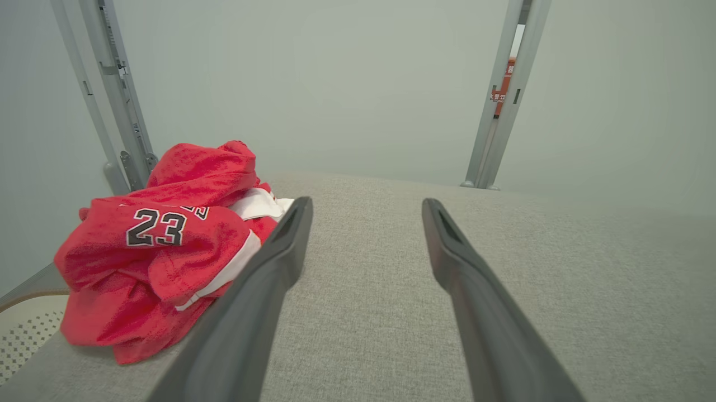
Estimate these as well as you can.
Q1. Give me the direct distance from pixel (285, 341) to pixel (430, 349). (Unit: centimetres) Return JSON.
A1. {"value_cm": 11.5}

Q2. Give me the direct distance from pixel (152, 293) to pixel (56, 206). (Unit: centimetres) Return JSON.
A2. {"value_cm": 69.1}

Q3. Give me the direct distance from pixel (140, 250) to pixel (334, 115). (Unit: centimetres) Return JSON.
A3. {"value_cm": 59.2}

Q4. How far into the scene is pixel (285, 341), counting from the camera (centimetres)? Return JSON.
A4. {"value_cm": 21.4}

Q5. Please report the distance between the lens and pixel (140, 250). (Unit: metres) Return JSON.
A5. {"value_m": 0.210}

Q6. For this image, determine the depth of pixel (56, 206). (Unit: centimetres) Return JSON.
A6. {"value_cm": 62.1}

